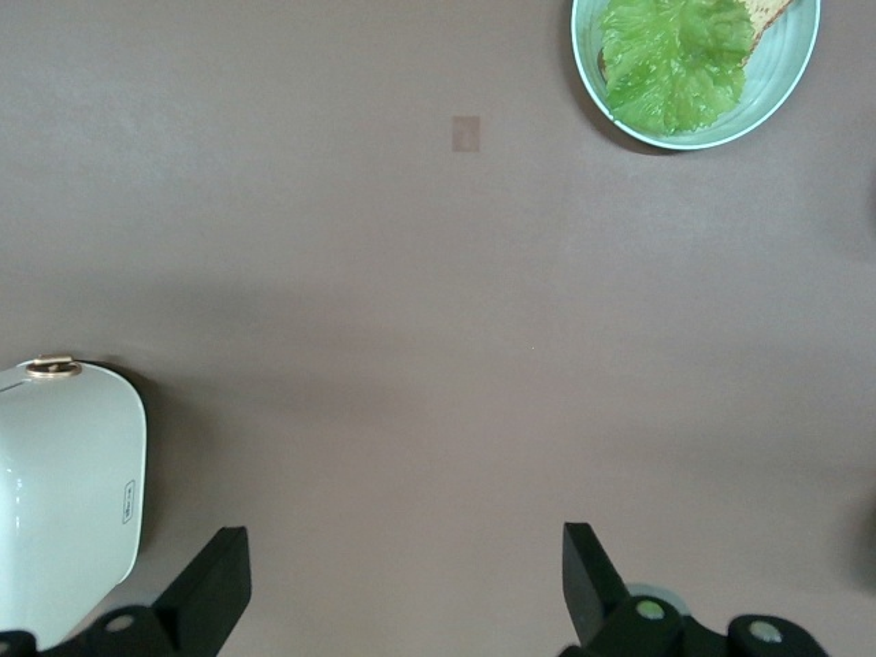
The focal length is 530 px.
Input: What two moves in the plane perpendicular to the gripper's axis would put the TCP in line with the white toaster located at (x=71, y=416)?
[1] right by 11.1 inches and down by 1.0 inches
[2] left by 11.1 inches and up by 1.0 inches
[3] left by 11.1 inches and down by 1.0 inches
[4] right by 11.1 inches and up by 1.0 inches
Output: 3
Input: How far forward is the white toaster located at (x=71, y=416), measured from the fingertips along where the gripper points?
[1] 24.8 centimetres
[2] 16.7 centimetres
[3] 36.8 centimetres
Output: 1
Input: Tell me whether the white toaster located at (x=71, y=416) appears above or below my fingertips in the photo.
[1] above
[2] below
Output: 1
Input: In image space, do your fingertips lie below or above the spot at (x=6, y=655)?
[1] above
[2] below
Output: 1
